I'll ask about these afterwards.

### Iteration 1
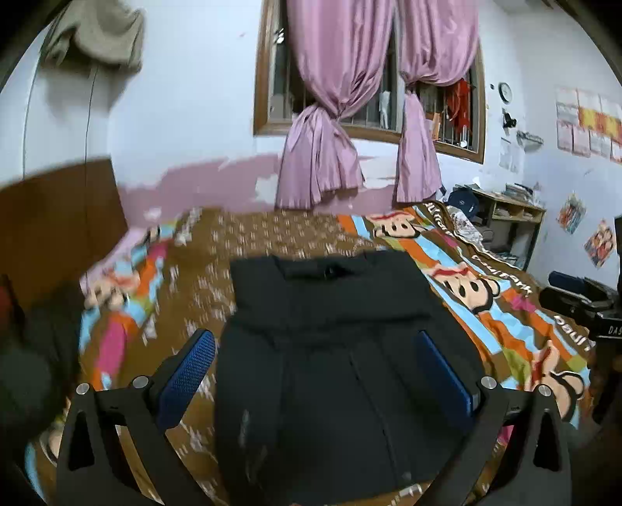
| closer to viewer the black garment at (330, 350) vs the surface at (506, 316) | The black garment at (330, 350). |
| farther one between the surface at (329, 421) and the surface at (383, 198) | The surface at (383, 198). |
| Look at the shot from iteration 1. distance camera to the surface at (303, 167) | 1203 millimeters. |

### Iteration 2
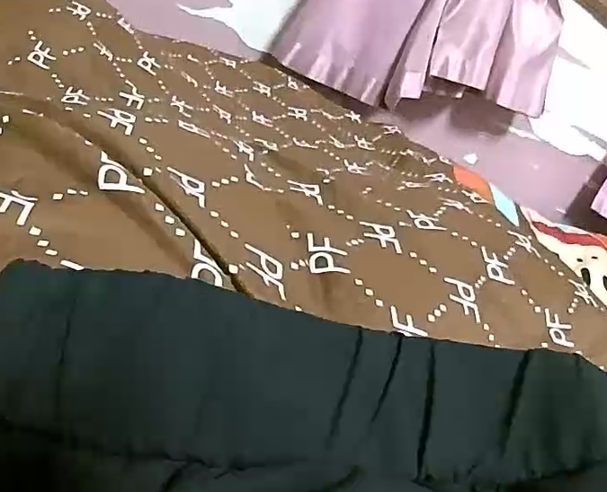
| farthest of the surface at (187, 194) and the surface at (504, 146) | The surface at (504, 146). |
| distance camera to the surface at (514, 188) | 1151 millimeters. |
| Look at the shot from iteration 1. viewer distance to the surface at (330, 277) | 586 millimeters. |
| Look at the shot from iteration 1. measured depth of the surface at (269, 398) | 289 millimeters. |
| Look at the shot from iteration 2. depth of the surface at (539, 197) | 1171 millimeters. |
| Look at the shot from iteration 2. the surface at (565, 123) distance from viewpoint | 1087 millimeters. |
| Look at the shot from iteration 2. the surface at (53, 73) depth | 483 millimeters. |
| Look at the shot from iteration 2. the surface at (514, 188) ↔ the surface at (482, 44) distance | 372 millimeters. |
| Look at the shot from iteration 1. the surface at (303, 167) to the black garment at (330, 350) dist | 1046 millimeters. |
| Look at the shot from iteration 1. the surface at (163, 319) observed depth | 483 millimeters. |
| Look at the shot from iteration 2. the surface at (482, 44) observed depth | 895 millimeters. |
